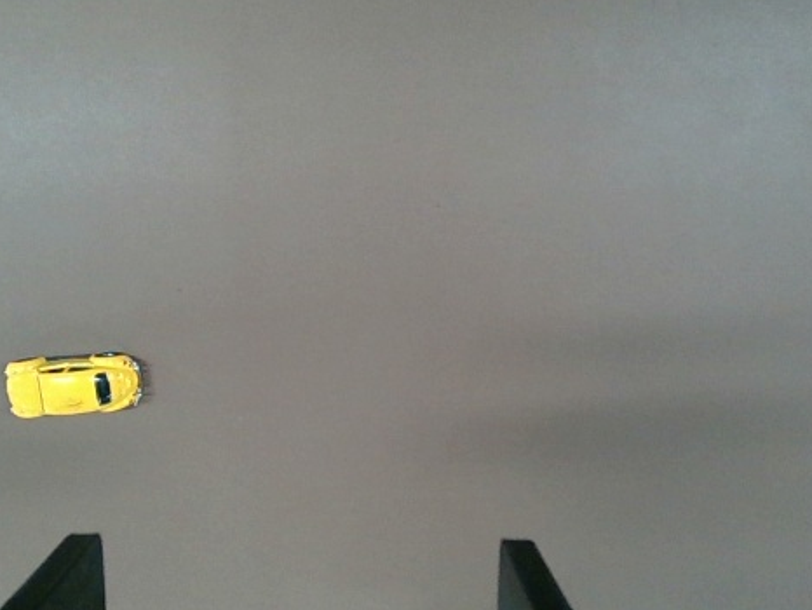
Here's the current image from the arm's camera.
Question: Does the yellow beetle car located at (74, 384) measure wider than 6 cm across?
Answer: nope

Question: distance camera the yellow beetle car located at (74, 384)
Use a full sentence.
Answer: The depth of the yellow beetle car located at (74, 384) is 52.1 cm.

